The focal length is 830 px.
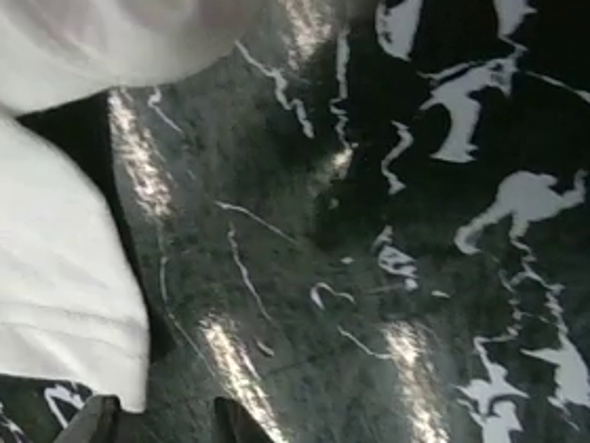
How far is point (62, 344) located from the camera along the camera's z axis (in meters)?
0.193

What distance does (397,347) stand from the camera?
0.547 feet

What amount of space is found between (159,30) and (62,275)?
0.089m

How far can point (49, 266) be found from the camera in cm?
18.0

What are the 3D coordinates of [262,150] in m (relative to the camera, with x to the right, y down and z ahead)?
(-0.006, -0.012, 0.148)

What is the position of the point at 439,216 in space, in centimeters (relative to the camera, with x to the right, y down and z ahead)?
(2.4, -0.1, 14.5)

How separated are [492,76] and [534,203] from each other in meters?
0.023

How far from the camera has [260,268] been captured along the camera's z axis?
16.6cm

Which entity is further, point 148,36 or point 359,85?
point 359,85

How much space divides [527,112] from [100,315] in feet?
0.337

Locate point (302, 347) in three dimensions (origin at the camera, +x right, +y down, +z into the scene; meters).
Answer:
(0.001, 0.027, 0.176)

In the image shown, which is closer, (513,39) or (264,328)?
(513,39)

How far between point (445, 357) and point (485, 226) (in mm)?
33

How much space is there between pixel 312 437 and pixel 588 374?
0.216ft

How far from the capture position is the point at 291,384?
18.4 cm

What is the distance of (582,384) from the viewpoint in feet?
0.515

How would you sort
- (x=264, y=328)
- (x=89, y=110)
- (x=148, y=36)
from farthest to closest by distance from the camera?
(x=264, y=328) > (x=89, y=110) > (x=148, y=36)

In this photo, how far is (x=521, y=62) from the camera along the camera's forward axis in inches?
4.90

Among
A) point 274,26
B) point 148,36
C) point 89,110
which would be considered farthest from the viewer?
point 89,110

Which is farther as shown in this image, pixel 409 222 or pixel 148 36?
pixel 409 222

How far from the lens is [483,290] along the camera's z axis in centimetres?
15.1

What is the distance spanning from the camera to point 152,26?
10.7cm

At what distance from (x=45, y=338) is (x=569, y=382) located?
0.381 ft
